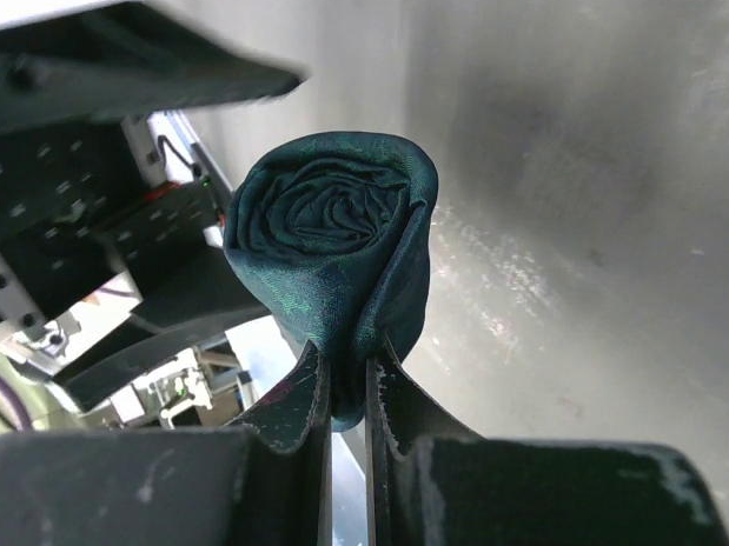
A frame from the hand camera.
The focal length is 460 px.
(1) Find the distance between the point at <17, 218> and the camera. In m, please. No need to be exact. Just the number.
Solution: 0.16
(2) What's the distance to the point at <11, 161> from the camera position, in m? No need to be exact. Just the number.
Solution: 0.16
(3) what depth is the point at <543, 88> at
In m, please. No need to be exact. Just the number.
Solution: 0.13
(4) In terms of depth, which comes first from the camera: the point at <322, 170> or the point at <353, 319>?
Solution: point at <353, 319>
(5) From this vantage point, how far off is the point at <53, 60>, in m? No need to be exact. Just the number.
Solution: 0.13
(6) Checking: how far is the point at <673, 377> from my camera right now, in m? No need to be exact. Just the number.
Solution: 0.13
